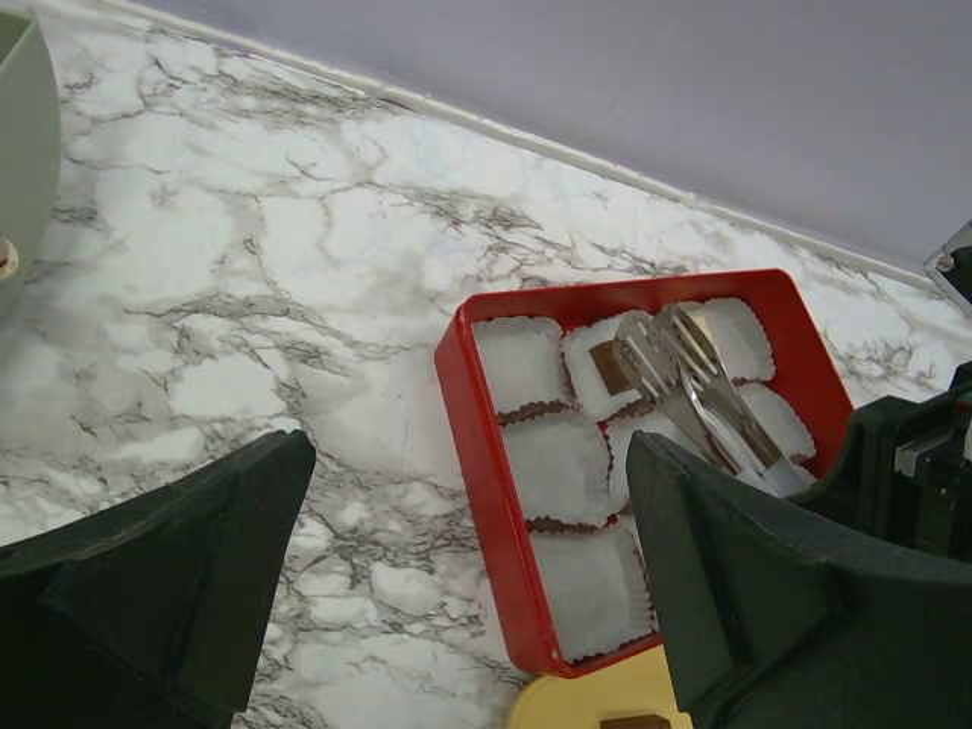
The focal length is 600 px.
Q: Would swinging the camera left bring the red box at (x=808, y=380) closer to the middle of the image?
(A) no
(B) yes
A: A
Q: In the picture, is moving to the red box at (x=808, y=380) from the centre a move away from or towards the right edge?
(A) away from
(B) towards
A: B
